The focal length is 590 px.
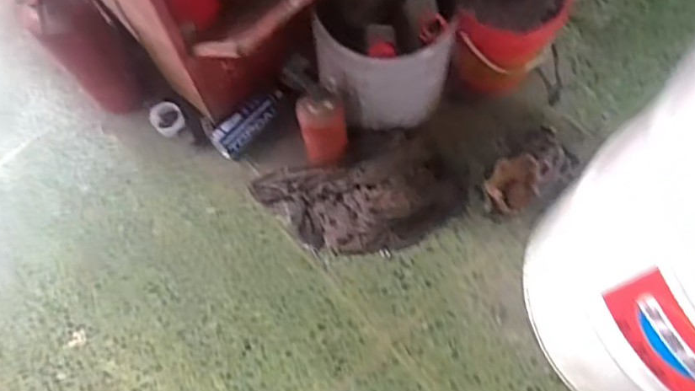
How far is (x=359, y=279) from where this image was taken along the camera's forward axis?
1185mm

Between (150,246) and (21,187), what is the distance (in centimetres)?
32.2

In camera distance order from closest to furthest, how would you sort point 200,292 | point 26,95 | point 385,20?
point 385,20
point 200,292
point 26,95

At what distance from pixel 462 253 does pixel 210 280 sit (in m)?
0.52

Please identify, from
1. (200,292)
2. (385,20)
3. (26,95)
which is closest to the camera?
(385,20)

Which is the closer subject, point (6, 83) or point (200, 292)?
point (200, 292)

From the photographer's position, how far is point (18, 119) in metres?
1.35

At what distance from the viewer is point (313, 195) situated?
4.011 feet

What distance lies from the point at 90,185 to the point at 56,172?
0.278 ft

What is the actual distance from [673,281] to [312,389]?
0.70 metres

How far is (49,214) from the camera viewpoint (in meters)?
1.25

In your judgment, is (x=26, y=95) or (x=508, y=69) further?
(x=26, y=95)

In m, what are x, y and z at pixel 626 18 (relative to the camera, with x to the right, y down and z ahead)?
(0.638, -0.405, 1.327)

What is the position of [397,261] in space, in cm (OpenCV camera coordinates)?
(10.2, 13.5, 119.7)

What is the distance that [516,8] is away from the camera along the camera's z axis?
114.8 cm

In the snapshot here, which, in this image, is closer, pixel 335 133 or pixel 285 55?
pixel 335 133

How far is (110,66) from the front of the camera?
3.946 ft

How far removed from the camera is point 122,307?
3.891 ft

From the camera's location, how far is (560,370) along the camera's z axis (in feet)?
3.59

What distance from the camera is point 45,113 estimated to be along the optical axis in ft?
4.44

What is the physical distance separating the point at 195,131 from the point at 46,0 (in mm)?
370

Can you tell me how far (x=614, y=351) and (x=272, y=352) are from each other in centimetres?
62.3

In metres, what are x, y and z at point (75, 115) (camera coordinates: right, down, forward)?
(-0.611, -0.181, 1.347)
